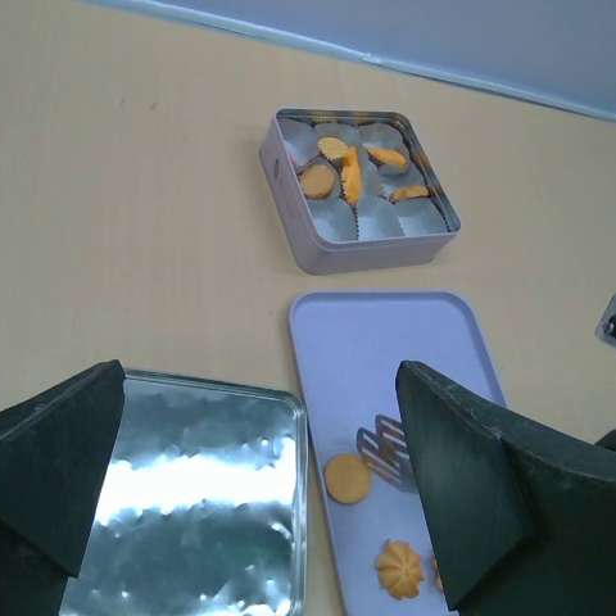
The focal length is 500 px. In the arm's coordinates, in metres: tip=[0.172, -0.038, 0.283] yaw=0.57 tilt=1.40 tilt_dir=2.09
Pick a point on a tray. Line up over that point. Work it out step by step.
Tray: at (200, 529)
Going straight down, the gripper lands at: (168, 503)
Offset right in the picture: about 0.026 m
Offset up in the picture: about -0.018 m
Picture right, in the arm's axes = (cos(yaw), sin(yaw)) = (cos(0.57), sin(0.57)) = (0.842, 0.540)
Picture up, in the arm's axes = (-sin(yaw), cos(yaw)) = (-0.540, 0.842)
Move = offset right * picture right + offset up * picture up = 0.026 * (0.842, 0.540) + (-0.018) * (-0.540, 0.842) = (0.032, -0.001) m
New position = tip + move = (0.172, -0.038) + (0.032, -0.001) = (0.204, -0.039) m
Length of the move = sqrt(0.032^2 + (-0.001)^2) = 0.032 m
Lined up already (within 0.02 m)? 0.032 >= 0.02, so no
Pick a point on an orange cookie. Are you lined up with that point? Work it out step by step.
Orange cookie: at (345, 471)
Going straight down, the gripper lands at: (168, 503)
Offset right in the picture: about 0.147 m
Offset up in the picture: about 0.032 m
Picture right, in the arm's axes = (cos(yaw), sin(yaw)) = (cos(0.57), sin(0.57)) = (0.842, 0.540)
Picture up, in the arm's axes = (-sin(yaw), cos(yaw)) = (-0.540, 0.842)
Move = offset right * picture right + offset up * picture up = 0.147 * (0.842, 0.540) + 0.032 * (-0.540, 0.842) = (0.106, 0.106) m
New position = tip + move = (0.172, -0.038) + (0.106, 0.106) = (0.278, 0.068) m
Length of the move = sqrt(0.106^2 + 0.106^2) = 0.150 m
Lined up (within 0.02 m)? 0.150 >= 0.02, so no
